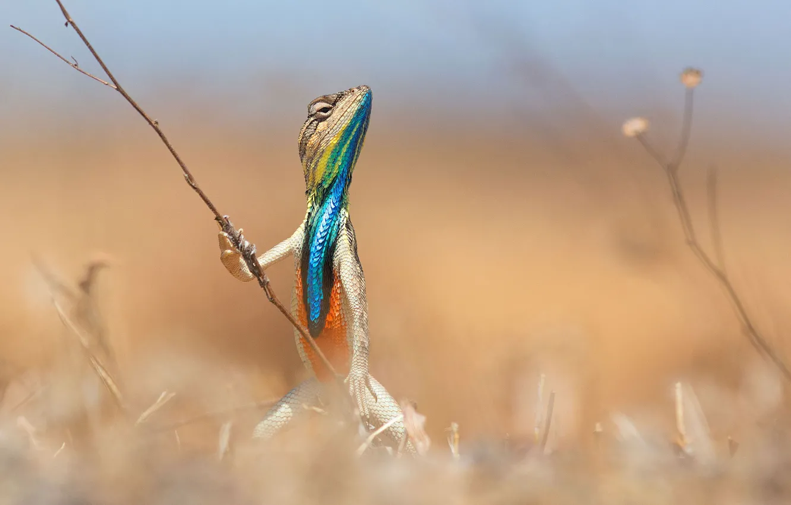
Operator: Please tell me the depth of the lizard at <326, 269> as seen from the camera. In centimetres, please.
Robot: About 19.7 cm.
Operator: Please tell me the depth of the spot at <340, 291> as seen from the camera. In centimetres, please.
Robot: About 19.6 cm.
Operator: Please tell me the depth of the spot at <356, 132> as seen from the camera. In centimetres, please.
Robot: About 20.0 cm.
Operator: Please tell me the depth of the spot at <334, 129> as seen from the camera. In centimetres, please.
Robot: About 19.9 cm.
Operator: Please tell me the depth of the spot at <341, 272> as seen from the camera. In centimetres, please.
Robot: About 19.3 cm.
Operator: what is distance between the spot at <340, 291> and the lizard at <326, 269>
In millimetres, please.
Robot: About 6 mm.
